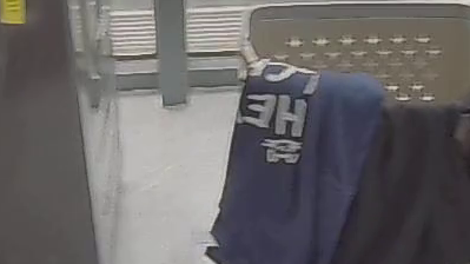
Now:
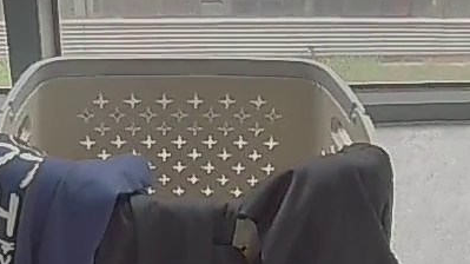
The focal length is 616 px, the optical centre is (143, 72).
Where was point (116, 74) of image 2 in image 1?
[310, 17]
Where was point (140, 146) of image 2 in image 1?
hidden
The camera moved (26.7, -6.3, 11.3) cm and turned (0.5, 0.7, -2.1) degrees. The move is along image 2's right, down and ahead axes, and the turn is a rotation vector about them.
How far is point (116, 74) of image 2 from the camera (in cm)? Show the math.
Same point in image 1: (310, 17)
Lens distortion: small
Corrected for the turn = (310, 17) rotated by (-0.5, -0.7, 2.1) degrees = (304, 29)
Parallax in x = 304 - 116 = 188 px
Pixels from centre = 304 - 143 = 161 px
Depth = (focal length * move right - pixels from centre * move ahead) / parallax = (616 * 26.7 - 161 * 11.3) / 188 = (16447.2 - 1819.3) / 188 = 14627.9 / 188 = 77.8 cm
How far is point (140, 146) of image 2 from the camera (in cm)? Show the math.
Same point in image 1: hidden, so can't triangulate
Depth ~ 81.1 cm
